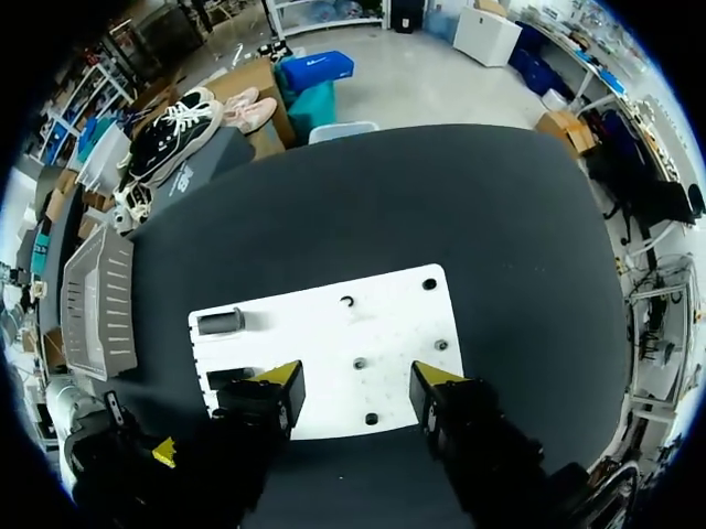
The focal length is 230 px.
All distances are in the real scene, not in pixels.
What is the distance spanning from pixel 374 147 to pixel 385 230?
4.66 inches

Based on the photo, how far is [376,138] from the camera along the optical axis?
265 mm

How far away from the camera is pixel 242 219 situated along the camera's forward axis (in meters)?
0.254

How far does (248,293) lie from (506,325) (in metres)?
0.289

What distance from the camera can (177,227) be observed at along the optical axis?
26.3 centimetres

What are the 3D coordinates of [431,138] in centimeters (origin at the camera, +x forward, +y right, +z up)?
(26.2, 9.9, 18.7)

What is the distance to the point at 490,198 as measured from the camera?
243 millimetres

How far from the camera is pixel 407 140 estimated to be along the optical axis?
0.262m

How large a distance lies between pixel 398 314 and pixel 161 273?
13.02 inches

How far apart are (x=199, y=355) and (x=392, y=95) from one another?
1684mm

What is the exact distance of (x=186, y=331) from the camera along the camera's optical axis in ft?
0.770

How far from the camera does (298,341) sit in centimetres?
21.9

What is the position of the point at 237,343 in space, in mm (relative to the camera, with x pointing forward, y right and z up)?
(222, -130, -72)

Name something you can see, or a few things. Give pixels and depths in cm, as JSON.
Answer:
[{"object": "white board", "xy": [331, 331], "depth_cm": 21.9}]

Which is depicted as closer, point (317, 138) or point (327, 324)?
point (327, 324)

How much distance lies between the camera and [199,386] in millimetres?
221

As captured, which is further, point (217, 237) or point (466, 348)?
point (217, 237)

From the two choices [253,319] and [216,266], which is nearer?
[253,319]
